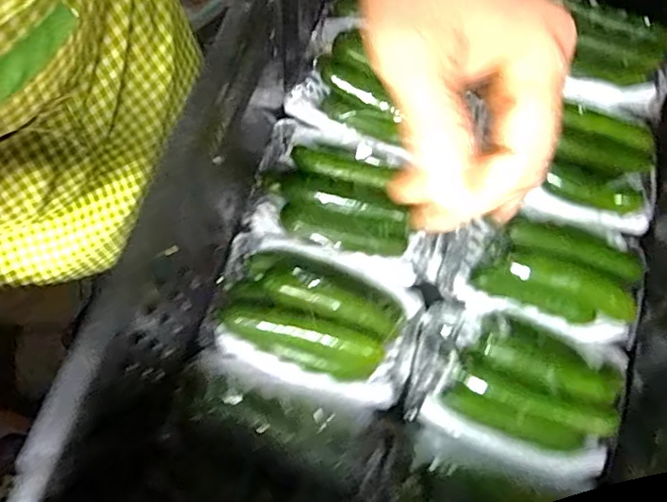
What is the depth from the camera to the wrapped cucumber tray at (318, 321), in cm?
47.1
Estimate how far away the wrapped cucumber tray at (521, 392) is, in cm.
47.2
